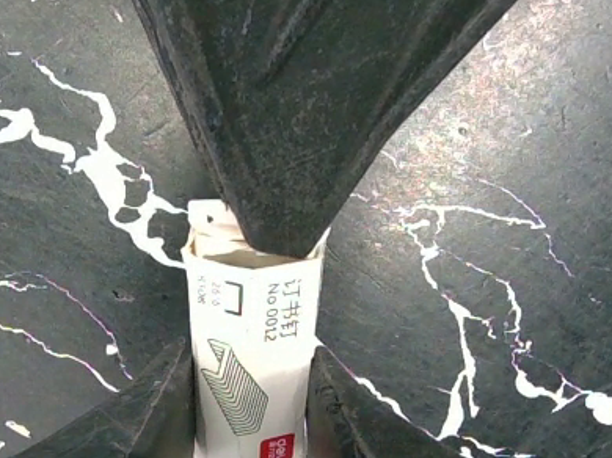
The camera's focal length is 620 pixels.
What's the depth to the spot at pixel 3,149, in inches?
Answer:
6.1 in
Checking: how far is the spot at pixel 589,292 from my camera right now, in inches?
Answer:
7.1 in
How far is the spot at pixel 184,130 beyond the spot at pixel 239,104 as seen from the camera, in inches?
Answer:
2.9 in
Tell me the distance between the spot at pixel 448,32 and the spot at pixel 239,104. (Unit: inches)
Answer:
1.2 in
